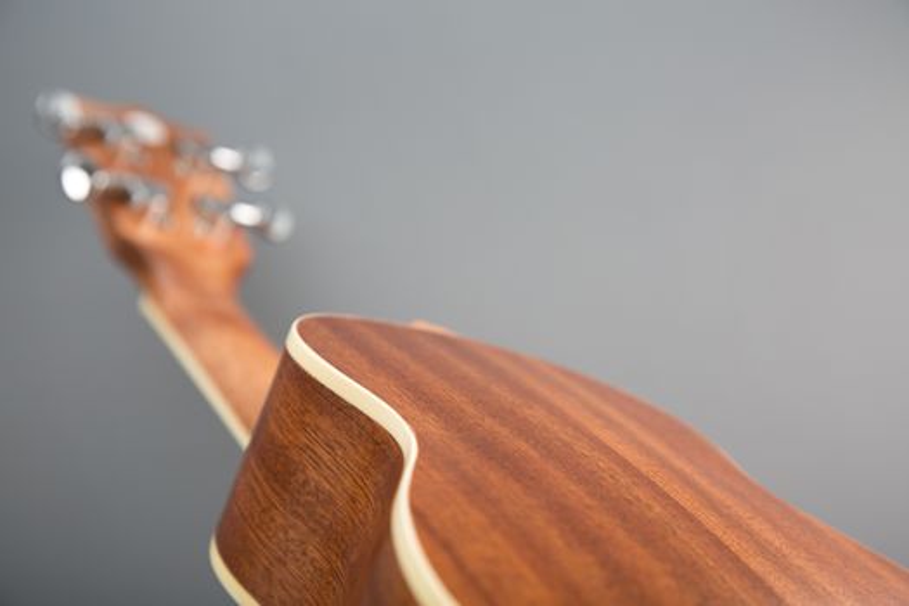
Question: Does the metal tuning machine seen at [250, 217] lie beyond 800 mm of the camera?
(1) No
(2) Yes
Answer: (1)

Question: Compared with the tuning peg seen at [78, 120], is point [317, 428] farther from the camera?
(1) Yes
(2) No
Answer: (2)

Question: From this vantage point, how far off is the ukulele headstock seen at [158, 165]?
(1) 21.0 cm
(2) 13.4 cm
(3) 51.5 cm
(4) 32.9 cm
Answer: (3)

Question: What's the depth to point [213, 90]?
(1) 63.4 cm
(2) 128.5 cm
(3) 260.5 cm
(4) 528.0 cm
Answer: (1)

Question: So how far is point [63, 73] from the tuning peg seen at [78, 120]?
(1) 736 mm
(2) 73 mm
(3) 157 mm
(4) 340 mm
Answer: (3)

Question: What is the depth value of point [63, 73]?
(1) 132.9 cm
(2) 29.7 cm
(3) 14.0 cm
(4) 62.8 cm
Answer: (4)

